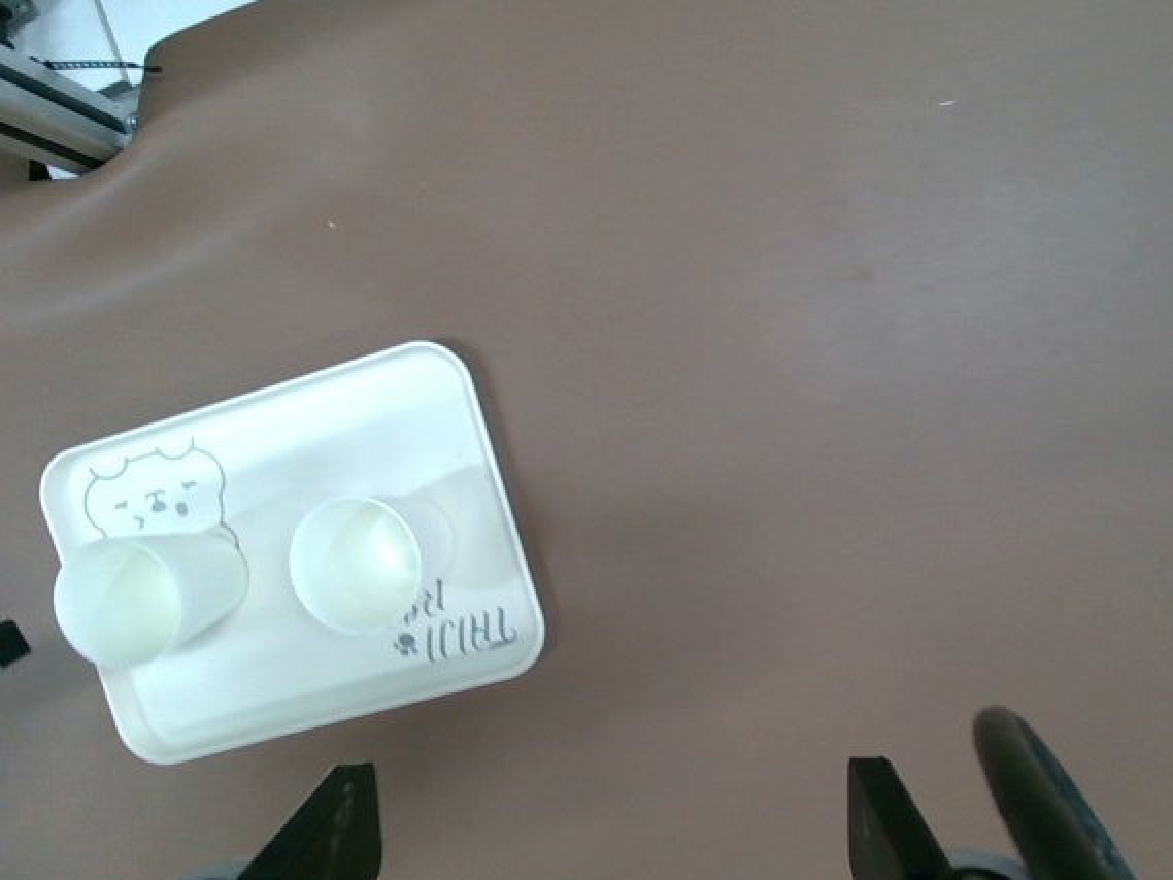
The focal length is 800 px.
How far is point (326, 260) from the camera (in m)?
0.506
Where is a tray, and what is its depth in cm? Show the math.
Pixel: (378, 425)
Opposite edges: (242, 395), (340, 719)
Size in pixels = sqrt((340 - 242)^2 + (719 - 395)^2) = 338 px
Physical size ≈ 22.3 cm
Depth = focal length * physical size / size in pixels = 800 * 22.3 / 338 = 52.8 cm
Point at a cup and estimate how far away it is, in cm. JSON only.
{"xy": [135, 596], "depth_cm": 45.5}
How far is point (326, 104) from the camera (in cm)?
49.7
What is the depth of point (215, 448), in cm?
52.2
